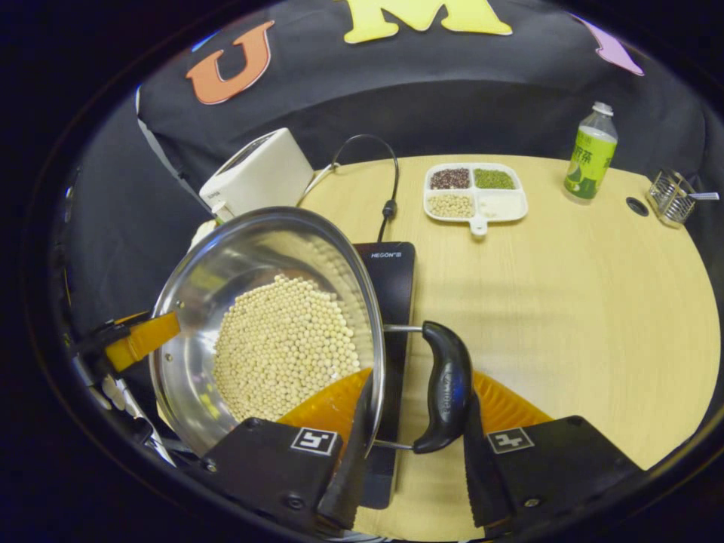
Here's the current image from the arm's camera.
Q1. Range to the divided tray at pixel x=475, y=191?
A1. Maybe 12.7 in.

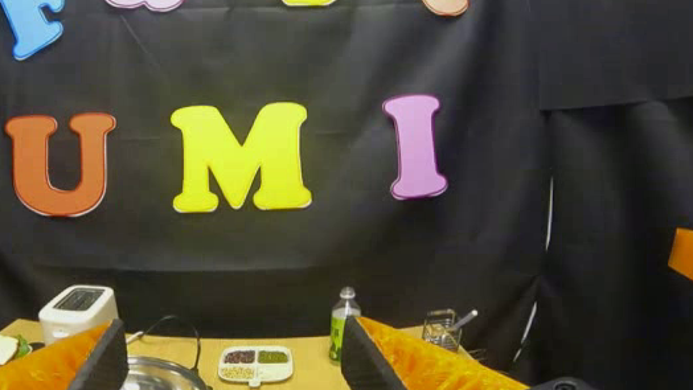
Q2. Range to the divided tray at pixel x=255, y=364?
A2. Maybe 29.1 in.

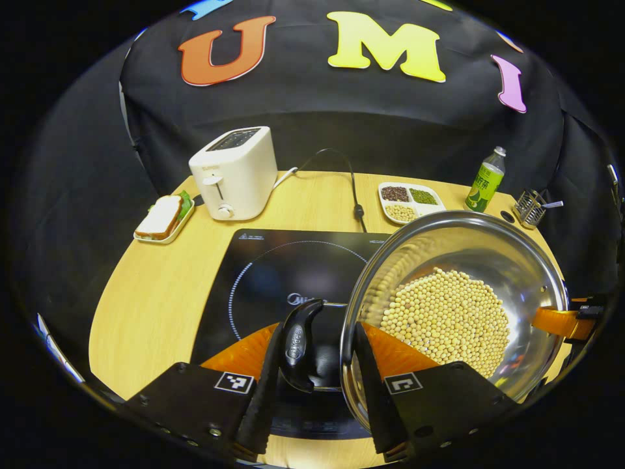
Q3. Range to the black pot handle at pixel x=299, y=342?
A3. Maybe 4.6 in.

